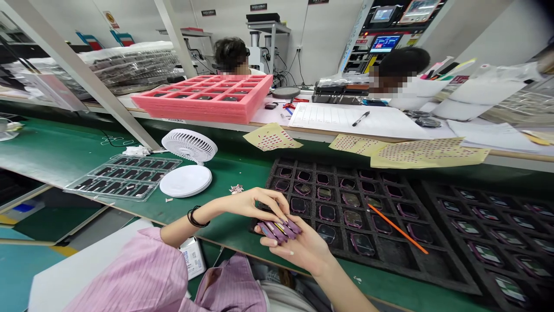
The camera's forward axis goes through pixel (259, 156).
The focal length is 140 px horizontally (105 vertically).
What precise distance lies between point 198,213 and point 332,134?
37.6 centimetres

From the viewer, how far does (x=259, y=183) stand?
20.15 inches

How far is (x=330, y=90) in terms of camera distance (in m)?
0.465

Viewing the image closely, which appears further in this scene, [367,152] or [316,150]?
[316,150]

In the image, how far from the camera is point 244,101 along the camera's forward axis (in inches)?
12.36

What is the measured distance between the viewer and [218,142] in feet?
3.574

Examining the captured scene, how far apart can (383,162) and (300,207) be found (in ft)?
0.925

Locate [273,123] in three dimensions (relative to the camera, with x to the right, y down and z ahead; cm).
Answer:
(3.7, -11.6, 36.6)

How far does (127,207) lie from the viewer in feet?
1.394

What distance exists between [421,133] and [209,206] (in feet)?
1.655

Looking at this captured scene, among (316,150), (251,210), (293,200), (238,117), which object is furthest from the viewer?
(316,150)

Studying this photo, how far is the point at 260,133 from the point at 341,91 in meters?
0.335

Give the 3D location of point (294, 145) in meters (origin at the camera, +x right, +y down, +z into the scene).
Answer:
(0.110, -0.048, 0.431)

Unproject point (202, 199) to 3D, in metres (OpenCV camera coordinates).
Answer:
(-0.182, 0.179, 0.438)

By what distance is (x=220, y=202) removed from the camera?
25.6cm

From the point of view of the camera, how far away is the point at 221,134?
1.030 meters

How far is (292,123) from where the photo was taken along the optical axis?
362 mm

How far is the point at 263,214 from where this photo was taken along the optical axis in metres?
0.236

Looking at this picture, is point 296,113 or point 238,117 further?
point 296,113

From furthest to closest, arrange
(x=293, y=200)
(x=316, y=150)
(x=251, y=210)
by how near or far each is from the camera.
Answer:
(x=316, y=150) > (x=293, y=200) > (x=251, y=210)

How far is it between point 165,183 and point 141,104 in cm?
31.6

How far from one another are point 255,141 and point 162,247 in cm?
37.9

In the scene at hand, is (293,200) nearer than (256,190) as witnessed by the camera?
No
